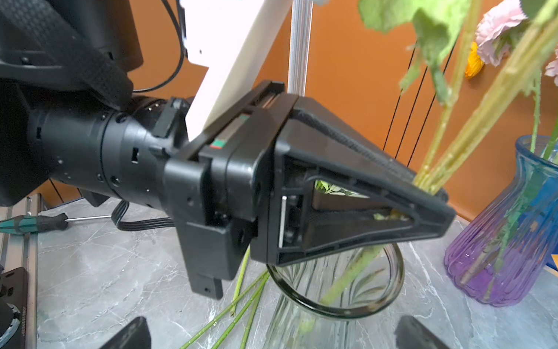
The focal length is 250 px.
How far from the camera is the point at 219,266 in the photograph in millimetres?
93

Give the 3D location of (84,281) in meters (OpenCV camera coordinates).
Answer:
(-0.308, 0.159, 0.378)

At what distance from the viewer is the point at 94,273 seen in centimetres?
39.0

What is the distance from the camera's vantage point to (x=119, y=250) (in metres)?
0.43

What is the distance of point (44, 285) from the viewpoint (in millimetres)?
369

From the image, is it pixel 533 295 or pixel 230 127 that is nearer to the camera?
pixel 230 127

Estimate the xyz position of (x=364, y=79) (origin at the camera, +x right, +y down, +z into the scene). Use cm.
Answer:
(22.0, -23.1, 66.5)

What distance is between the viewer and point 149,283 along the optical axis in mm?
381

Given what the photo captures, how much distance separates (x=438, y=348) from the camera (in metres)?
0.07

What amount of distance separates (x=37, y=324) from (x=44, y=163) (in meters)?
0.35

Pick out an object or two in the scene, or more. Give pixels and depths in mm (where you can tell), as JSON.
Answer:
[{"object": "screwdriver", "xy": [41, 223], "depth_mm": 442}, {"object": "purple-blue vase", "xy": [526, 240], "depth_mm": 329}, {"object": "clear glass vase", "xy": [314, 348]}]

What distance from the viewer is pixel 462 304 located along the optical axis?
0.38 meters

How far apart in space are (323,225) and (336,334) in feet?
0.38

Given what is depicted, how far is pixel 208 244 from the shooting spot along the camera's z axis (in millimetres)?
87

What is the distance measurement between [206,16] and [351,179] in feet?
0.30

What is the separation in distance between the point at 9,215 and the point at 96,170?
0.59m

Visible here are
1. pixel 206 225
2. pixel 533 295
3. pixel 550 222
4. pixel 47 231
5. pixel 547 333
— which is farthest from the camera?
pixel 47 231
